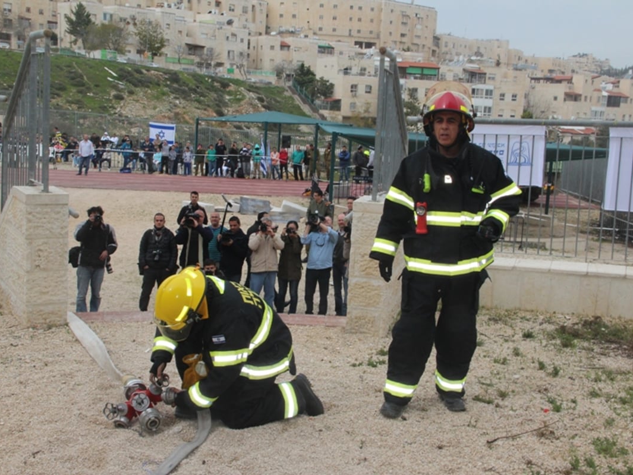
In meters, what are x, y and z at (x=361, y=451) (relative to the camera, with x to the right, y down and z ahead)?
(0.27, 1.27, 4.49)

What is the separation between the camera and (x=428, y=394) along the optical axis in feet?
18.0

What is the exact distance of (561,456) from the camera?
4.45m

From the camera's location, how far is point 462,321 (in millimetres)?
5000

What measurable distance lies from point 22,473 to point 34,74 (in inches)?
162

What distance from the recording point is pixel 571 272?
7.60 m

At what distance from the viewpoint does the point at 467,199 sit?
4895 mm

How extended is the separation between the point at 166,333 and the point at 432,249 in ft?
5.76

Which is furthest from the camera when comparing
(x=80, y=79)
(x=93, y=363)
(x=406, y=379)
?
(x=80, y=79)

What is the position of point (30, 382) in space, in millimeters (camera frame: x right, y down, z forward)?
(-2118, 1072, 5558)

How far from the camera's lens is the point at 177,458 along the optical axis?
14.1ft

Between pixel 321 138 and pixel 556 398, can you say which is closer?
pixel 556 398

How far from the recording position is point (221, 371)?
180 inches

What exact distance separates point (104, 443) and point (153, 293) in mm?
8206

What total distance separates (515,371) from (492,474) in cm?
199

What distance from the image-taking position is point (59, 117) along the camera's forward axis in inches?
1405

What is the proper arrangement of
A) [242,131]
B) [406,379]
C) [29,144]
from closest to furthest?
[406,379] < [29,144] < [242,131]

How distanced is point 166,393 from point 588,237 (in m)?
5.29

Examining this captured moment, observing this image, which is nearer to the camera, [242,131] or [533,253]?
[533,253]

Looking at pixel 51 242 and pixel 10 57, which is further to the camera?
pixel 10 57

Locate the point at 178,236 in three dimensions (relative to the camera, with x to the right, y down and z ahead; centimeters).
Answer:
(-195, -1, 1064)

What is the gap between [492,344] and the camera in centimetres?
682

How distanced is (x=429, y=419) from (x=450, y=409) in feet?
0.75
